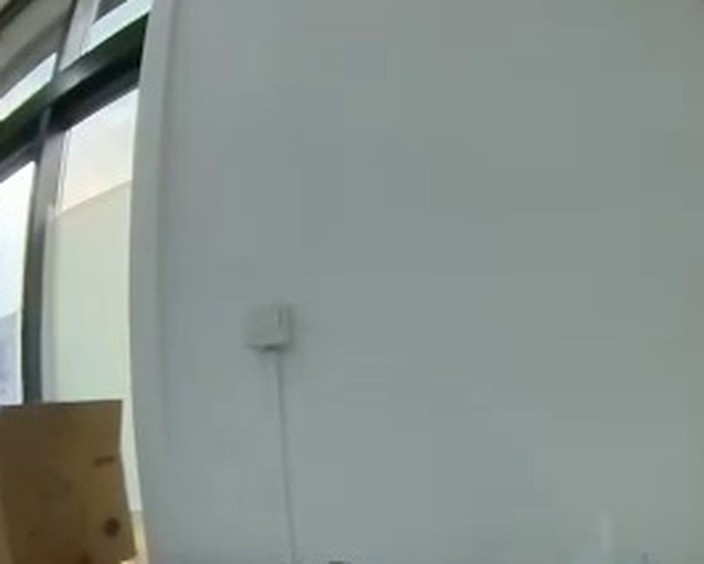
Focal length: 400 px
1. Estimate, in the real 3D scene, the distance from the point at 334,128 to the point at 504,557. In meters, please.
0.863
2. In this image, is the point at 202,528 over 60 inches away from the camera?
No.
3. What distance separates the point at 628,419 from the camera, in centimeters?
55.4
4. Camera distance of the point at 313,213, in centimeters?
79.6
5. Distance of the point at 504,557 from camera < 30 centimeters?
No.
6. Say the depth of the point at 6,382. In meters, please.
1.425
